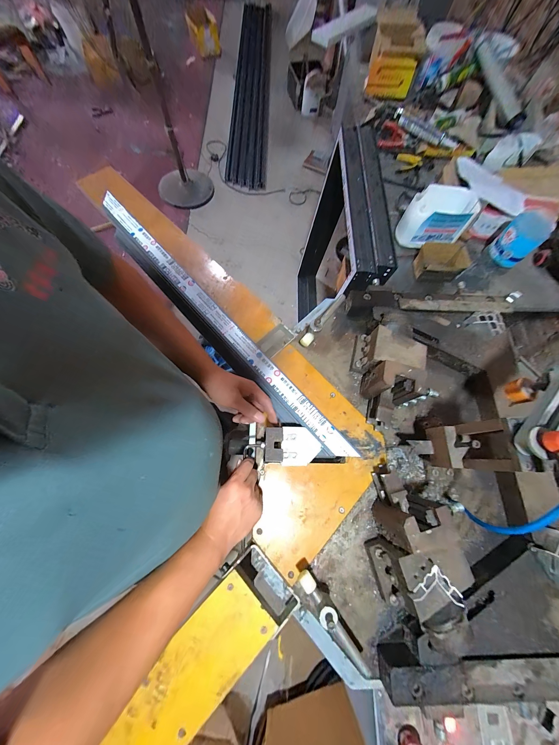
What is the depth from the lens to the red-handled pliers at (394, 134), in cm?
110.5
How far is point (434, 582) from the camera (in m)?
0.350
